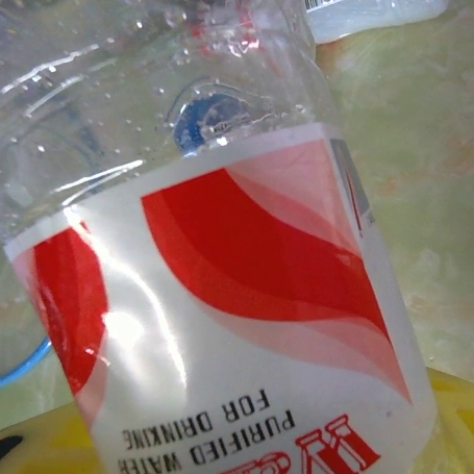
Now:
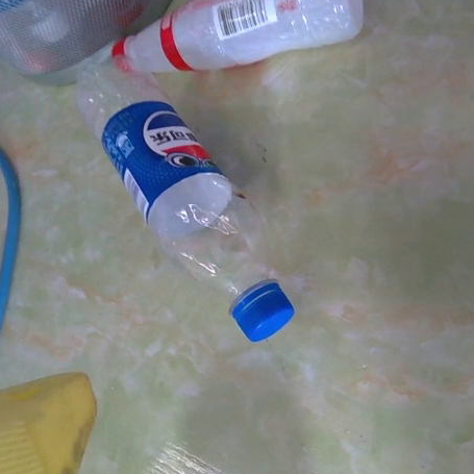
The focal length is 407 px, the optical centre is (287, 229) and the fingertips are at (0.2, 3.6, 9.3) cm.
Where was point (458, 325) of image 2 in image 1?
out of view
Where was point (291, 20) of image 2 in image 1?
out of view
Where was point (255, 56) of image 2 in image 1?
[334, 34]
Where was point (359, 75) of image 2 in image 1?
[441, 60]
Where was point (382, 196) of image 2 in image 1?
[460, 187]
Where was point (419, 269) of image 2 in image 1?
out of view
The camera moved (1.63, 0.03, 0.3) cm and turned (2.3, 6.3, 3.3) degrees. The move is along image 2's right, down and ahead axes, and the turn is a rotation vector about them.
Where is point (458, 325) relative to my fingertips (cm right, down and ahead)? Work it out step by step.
Same point in image 1: out of view, so can't triangulate
Depth by eye ≈ 22.0 cm
Right of the camera = (x - centre x) · depth / focal length = (458 - 287) · 22.0 / 407 = 9.2 cm
Down from the camera = (y - centre y) · depth / focal length = (325 - 229) · 22.0 / 407 = 5.2 cm
From the fingertips = (right, down, depth) - fingertips = (9.2, 5.2, 22.0) - (0.2, 3.6, 9.3) = (9.0, 1.6, 12.7) cm
Between the fingers? no
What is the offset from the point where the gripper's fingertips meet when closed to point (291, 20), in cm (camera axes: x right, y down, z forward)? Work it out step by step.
Same point in image 1: out of view, so can't triangulate
Depth by eye ≈ 26.6 cm
Right of the camera = (x - centre x) · depth / focal length = (291 - 287) · 26.6 / 407 = 0.3 cm
Down from the camera = (y - centre y) · depth / focal length = (20 - 229) · 26.6 / 407 = -13.7 cm
From the fingertips = (right, down, depth) - fingertips = (0.3, -13.7, 26.6) - (0.2, 3.6, 9.3) = (0.1, -17.3, 17.3) cm
Between the fingers? no
